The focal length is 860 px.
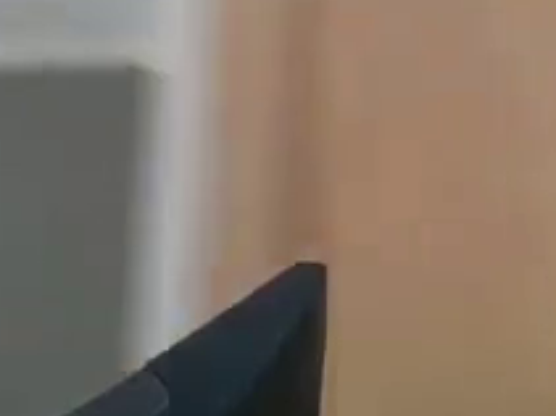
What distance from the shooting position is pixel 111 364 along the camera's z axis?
0.173 metres

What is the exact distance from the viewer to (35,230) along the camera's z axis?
18.5cm

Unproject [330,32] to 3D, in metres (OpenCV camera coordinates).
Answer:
(0.013, -0.042, 0.201)

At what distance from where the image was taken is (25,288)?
0.181 meters

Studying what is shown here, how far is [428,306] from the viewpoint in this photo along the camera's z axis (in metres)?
0.174

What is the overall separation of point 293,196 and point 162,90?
0.126 feet

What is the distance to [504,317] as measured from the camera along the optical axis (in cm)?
17.2

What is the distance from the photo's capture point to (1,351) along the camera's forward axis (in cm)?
17.6

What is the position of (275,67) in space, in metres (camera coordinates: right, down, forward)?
(0.000, -0.033, 0.199)

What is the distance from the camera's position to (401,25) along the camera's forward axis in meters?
0.200

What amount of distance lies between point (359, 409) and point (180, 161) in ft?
0.213

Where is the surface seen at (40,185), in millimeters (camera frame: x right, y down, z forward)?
(-50, -5, 189)

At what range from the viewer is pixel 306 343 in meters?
0.088

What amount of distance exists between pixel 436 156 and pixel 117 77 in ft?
0.242

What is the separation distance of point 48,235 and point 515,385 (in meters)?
0.100

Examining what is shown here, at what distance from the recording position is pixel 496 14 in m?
0.198

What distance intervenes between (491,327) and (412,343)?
16 mm
